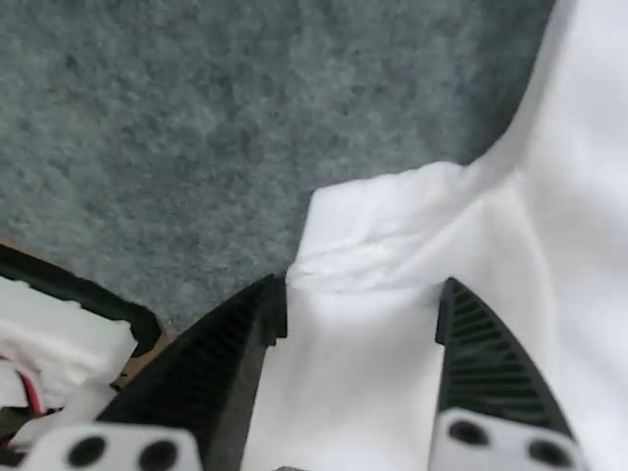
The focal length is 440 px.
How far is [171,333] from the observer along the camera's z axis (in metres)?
0.137

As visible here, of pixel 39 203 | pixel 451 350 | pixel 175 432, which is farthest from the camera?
pixel 39 203

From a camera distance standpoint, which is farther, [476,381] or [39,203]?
[39,203]

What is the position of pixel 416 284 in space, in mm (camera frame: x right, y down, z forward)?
(29, 14, 119)

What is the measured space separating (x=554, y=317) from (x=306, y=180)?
0.249 feet

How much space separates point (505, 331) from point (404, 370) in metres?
0.045

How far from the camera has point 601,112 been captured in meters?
0.092

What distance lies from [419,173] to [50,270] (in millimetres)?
106

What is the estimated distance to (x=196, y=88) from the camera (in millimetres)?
98

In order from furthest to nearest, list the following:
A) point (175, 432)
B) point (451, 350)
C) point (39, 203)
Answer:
1. point (39, 203)
2. point (451, 350)
3. point (175, 432)

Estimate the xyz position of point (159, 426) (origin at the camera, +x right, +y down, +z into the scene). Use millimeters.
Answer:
(-26, 34, 79)

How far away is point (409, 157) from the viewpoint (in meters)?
0.101

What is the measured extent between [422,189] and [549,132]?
0.093 feet

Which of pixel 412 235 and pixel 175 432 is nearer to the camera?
pixel 175 432

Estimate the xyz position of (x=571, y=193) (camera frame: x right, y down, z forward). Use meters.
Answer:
(0.059, -0.008, 0.101)

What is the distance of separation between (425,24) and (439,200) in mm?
39

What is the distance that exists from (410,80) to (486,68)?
15 millimetres

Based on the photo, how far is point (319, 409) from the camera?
14.8 centimetres

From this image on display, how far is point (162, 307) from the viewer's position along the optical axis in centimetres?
13.2

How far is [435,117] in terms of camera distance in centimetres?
9.6

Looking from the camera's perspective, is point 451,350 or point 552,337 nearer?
point 451,350

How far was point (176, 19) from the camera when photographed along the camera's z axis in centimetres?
9.2

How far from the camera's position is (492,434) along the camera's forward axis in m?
0.075
